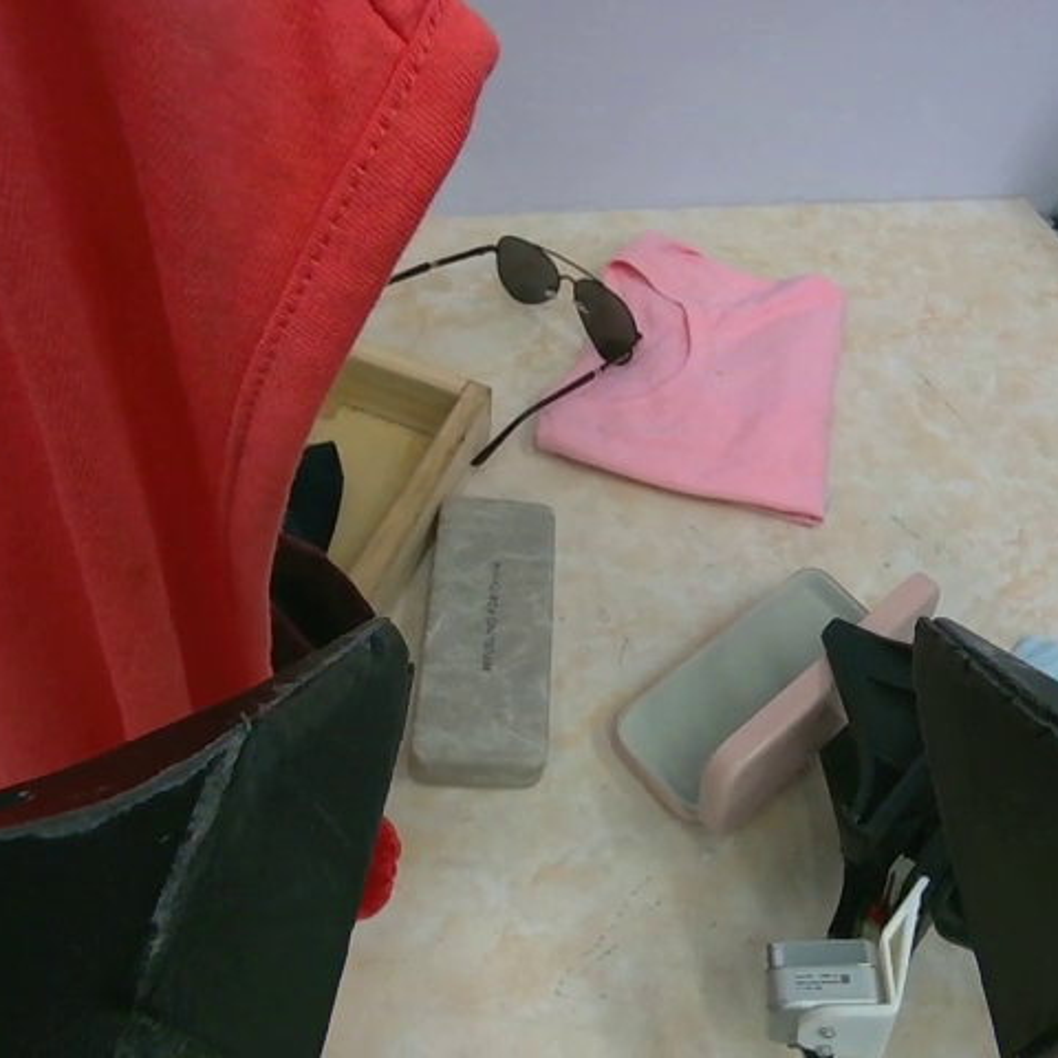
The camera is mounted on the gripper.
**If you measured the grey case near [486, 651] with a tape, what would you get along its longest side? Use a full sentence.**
At its longest, the grey case near [486, 651] measures roughly 6.2 inches.

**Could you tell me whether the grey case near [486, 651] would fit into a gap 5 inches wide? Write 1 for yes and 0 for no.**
1

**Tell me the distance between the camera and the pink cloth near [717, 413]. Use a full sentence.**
The camera is separated from the pink cloth near [717, 413] by 23.4 inches.

